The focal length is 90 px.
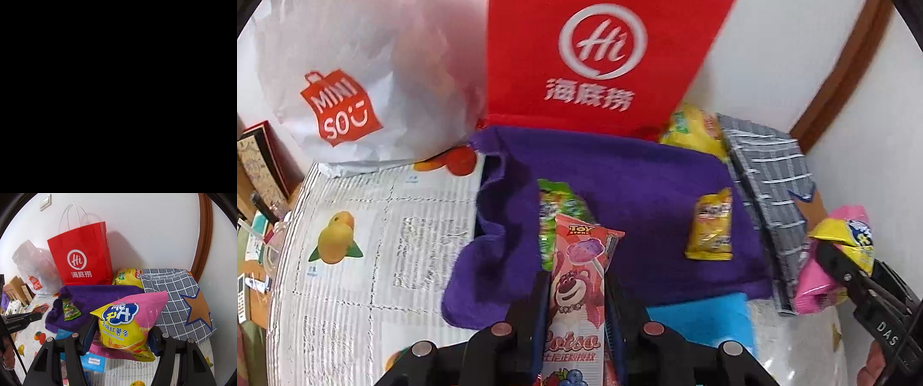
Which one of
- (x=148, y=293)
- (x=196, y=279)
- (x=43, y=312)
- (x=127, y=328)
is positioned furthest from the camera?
(x=196, y=279)

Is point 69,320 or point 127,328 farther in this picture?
point 69,320

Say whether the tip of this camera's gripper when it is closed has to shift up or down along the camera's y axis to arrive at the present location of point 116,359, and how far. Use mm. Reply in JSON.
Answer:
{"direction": "down", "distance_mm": 139}

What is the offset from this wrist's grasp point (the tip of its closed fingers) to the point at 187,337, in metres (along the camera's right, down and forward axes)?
(0.199, 0.094, 0.065)

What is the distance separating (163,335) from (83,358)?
0.590ft

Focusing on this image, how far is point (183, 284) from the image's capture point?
0.312 meters

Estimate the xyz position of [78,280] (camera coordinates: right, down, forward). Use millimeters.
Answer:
(-177, -58, 356)

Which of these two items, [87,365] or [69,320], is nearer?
[87,365]

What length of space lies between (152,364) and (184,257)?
497mm

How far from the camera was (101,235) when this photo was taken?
22.6 centimetres

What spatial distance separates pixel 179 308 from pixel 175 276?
147 millimetres

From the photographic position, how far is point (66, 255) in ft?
0.904

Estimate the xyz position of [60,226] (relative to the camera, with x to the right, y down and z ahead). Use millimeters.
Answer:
(-287, -322, 274)

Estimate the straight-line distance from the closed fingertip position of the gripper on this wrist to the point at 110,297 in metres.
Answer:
0.228

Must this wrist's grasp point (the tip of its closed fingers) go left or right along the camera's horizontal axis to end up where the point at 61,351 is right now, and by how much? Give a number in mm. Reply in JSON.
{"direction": "left", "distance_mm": 57}

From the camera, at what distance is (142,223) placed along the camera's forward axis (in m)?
0.290

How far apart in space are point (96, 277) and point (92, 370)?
0.306m

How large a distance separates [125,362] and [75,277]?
0.357 meters

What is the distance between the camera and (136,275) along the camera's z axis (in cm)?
38.0

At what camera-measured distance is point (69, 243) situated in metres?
0.240

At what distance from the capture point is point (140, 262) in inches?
16.42

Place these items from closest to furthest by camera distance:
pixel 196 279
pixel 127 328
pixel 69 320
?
pixel 127 328 → pixel 69 320 → pixel 196 279

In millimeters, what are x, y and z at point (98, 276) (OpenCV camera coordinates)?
(-82, -67, 335)

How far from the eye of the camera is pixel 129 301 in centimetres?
10.0

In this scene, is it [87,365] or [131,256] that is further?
[131,256]

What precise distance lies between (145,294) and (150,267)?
14.64 inches

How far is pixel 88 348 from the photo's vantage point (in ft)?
0.236
